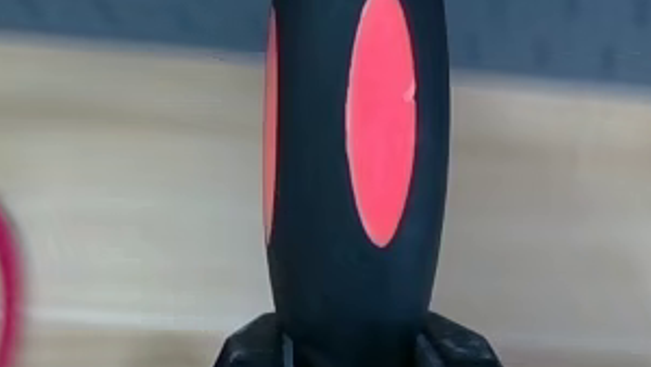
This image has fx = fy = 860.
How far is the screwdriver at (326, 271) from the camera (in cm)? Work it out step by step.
Physical span ≈ 2.2 cm
Endpoints: (269, 270), (432, 274)
Span in pixels = √((432 - 269)² + (274 - 270)²) = 163 px
Distance = focal length · physical span / span in pixels = 860 · 2.2 / 163 = 11.6 cm
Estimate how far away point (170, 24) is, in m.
0.268
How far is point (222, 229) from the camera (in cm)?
26.2
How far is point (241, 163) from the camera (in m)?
0.272
